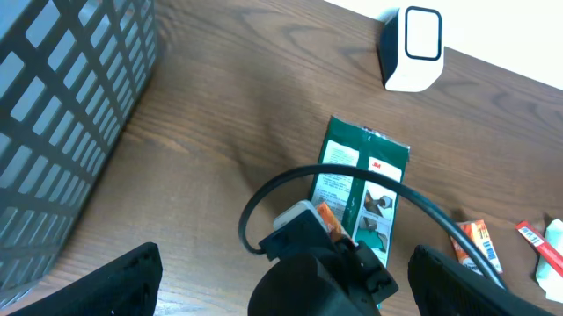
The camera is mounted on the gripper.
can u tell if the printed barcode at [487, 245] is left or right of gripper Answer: right
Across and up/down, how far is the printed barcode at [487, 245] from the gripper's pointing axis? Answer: right by 291 mm and down by 217 mm
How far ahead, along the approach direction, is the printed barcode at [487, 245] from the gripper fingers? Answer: about 238 mm
